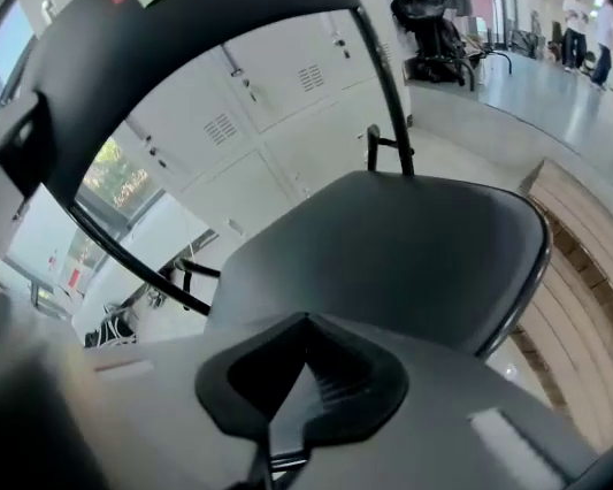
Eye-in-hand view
**how much behind point (170,184) is point (274,215)
Measure in cm.**
About 25.8 centimetres.

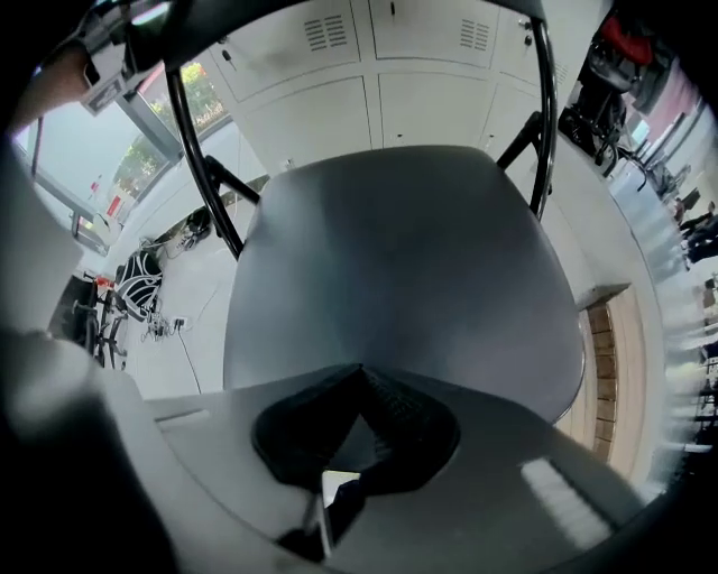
**how much behind point (396,133) is point (228,148)
Measure in cm.**
About 20.8 centimetres.

